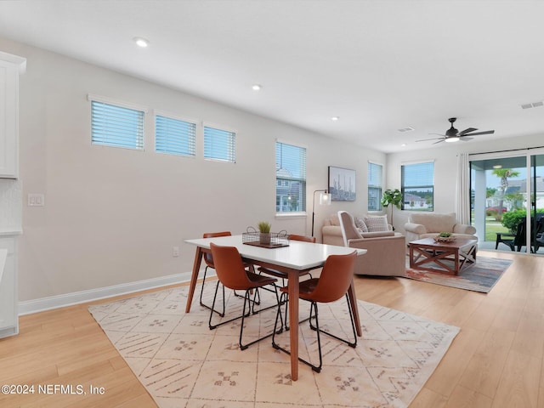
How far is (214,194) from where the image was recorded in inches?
167

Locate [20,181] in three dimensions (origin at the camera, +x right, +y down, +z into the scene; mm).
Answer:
(-2497, -224, 2717)

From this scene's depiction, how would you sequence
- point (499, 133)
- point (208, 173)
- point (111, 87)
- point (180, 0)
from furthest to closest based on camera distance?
1. point (499, 133)
2. point (208, 173)
3. point (111, 87)
4. point (180, 0)

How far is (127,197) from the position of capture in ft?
11.2

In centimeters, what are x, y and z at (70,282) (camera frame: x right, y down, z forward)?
(-223, 87, 303)

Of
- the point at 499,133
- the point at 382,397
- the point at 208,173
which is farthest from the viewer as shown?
the point at 499,133

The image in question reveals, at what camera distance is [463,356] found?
6.77ft

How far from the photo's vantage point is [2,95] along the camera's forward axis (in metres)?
2.29

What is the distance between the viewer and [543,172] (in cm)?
602

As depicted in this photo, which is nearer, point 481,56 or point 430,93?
point 481,56

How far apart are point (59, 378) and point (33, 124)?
244 centimetres

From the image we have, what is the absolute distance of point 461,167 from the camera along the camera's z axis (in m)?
6.91

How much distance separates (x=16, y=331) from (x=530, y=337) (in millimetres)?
4451

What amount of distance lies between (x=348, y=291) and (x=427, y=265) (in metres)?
3.48

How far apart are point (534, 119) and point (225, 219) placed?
231 inches

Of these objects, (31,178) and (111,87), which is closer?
(31,178)

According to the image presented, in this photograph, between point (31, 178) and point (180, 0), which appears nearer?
point (180, 0)

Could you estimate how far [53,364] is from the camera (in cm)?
194

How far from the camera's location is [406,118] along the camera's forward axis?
4977 mm

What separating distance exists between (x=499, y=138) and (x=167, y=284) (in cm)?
774

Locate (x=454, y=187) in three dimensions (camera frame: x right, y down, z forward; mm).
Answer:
(4716, -429, 7070)

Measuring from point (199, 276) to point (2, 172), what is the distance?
2.57 m

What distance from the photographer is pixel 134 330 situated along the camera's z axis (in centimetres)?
245
